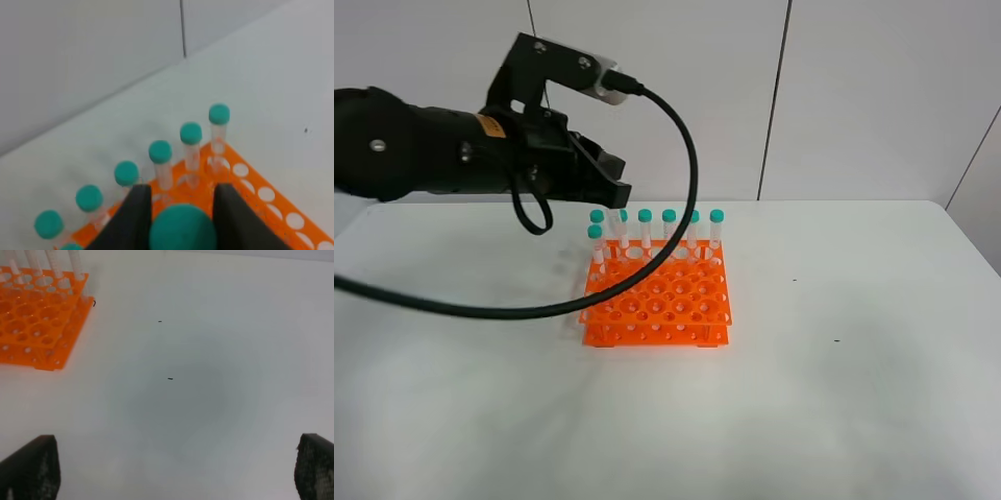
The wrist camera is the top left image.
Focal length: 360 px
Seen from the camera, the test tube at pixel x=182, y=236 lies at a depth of 10 centimeters.
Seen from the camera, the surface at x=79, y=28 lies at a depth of 43 centimeters.
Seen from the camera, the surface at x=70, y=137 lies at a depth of 49 centimeters.
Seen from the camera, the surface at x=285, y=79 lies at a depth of 54 centimeters.
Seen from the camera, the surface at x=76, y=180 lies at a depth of 44 centimeters.
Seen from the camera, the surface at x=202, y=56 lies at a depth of 59 centimeters.
